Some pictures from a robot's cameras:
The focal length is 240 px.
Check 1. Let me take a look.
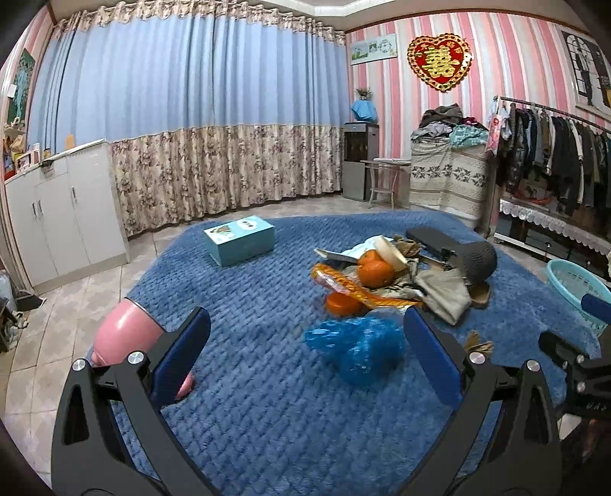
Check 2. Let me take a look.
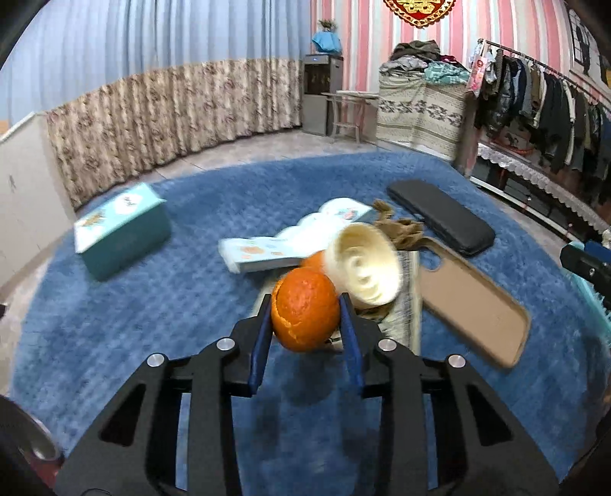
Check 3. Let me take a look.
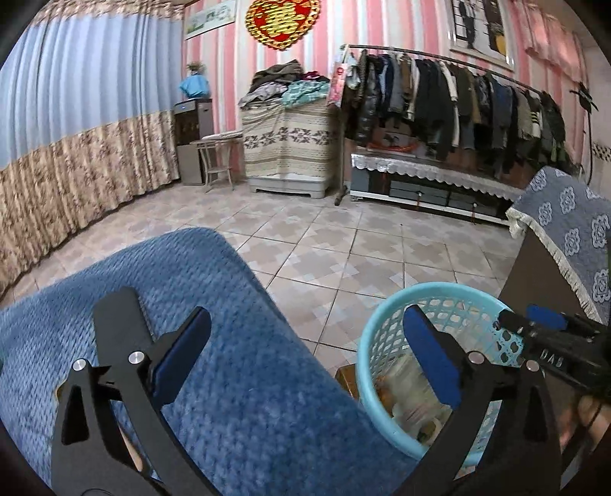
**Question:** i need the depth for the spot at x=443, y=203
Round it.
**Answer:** 170 cm.

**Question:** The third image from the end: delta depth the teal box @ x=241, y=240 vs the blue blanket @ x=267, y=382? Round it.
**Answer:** 19 cm.

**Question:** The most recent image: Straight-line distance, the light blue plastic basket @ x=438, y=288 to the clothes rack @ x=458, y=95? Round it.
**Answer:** 165 cm.

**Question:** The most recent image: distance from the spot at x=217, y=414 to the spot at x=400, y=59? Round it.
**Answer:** 202 cm.

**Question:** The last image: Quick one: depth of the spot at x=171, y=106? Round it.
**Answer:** 215 cm.

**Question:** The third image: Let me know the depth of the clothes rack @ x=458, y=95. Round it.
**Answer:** 115 cm.

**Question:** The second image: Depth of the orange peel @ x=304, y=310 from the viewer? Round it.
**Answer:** 10 cm.

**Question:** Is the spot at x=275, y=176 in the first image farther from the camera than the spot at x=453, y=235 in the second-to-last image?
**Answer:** Yes.

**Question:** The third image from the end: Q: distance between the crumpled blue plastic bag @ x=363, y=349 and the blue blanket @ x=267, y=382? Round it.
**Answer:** 9 cm.

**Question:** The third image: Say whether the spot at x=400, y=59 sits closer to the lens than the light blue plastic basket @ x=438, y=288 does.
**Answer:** No.

